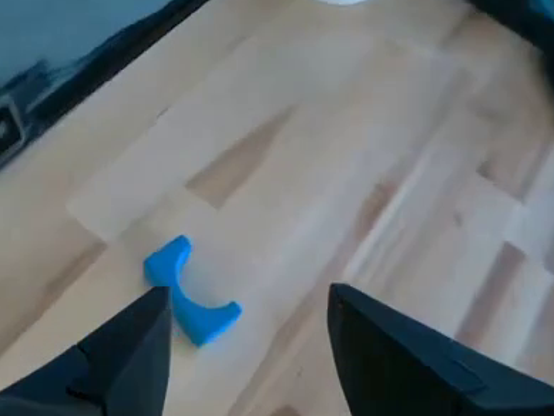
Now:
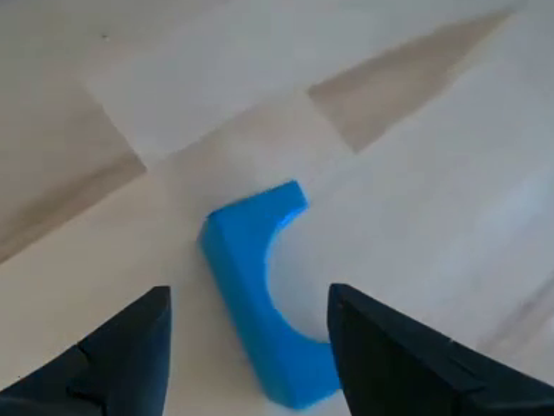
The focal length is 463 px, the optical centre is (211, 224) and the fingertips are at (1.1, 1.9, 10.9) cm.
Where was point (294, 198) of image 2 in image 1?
[184, 244]
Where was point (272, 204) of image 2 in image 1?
[174, 249]
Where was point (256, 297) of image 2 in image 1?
[177, 296]
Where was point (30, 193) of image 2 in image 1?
[48, 274]
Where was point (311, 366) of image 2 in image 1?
[208, 320]
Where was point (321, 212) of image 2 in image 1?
[204, 247]
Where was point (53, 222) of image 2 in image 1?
[64, 287]
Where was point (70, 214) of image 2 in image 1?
[72, 280]
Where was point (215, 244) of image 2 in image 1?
[150, 276]
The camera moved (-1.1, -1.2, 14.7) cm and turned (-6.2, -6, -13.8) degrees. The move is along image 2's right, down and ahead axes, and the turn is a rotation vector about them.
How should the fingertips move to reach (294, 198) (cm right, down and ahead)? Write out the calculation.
In image 1: (184, 244)
Lens distortion: small
Corrected for the turn = (184, 244) rotated by (6.2, 6, 13.8) degrees = (234, 193)
Disparity in x = 234 - 294 = -60 px
Pixels from centre = 234 - 211 = 23 px
Depth = (focal length * move right - pixels from centre * move ahead) / disparity = (463 * (-1.1) - 23 * 14.7) / (-60) = (-509.3 - 338.1) / (-60) = -847.4 / (-60) = 14.1 cm
Right of the camera = (x - centre x) * depth / focal length = (294 - 211) * 14.1 / 463 = 2.5 cm
Down from the camera = (y - centre y) * depth / focal length = (198 - 224) * 14.1 / 463 = -0.8 cm
From the fingertips = (right, down, depth) - fingertips = (2.5, -0.8, 14.1) - (1.1, 1.9, 10.9) = (1.4, -2.7, 3.2) cm
Between the fingers? no
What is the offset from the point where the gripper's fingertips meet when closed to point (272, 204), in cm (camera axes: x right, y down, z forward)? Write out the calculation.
In image 1: (174, 249)
Lens distortion: small
Corrected for the turn = (174, 249) rotated by (6.2, 6, 13.8) degrees = (223, 196)
Disparity in x = 223 - 272 = -49 px
Pixels from centre = 223 - 211 = 12 px
Depth = (focal length * move right - pixels from centre * move ahead) / disparity = (463 * (-1.1) - 12 * 14.7) / (-49) = (-509.3 - 176.4) / (-49) = -685.7 / (-49) = 14.0 cm
Right of the camera = (x - centre x) * depth / focal length = (272 - 211) * 14.0 / 463 = 1.8 cm
Down from the camera = (y - centre y) * depth / focal length = (204 - 224) * 14.0 / 463 = -0.6 cm
From the fingertips = (right, down, depth) - fingertips = (1.8, -0.6, 14.0) - (1.1, 1.9, 10.9) = (0.7, -2.5, 3.1) cm
Between the fingers? no
